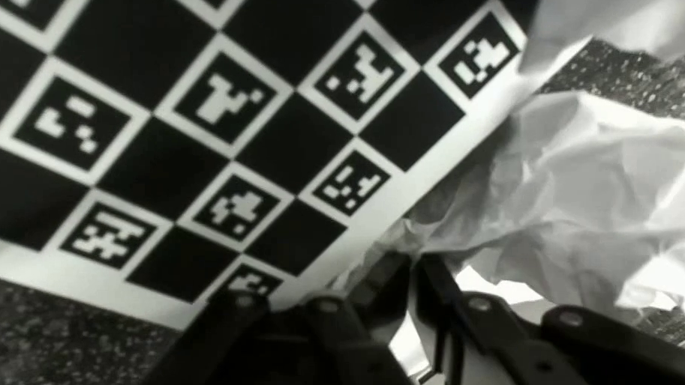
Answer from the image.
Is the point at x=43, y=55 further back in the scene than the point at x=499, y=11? no
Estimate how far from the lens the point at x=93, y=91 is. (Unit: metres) About 0.10 metres from the camera.
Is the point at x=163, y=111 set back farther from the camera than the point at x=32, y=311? no
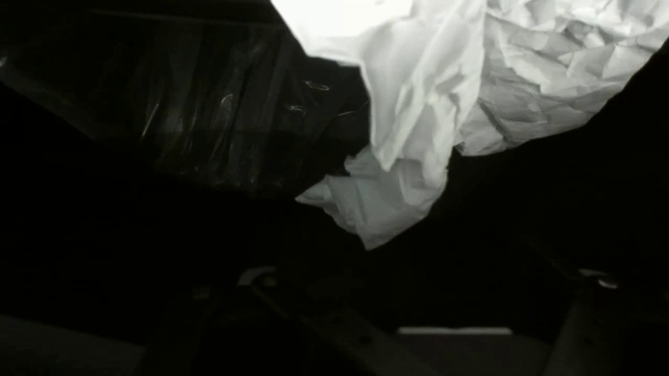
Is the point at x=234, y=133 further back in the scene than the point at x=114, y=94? yes
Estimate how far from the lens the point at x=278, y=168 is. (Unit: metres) About 0.52 metres from the camera.
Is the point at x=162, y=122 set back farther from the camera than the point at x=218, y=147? no
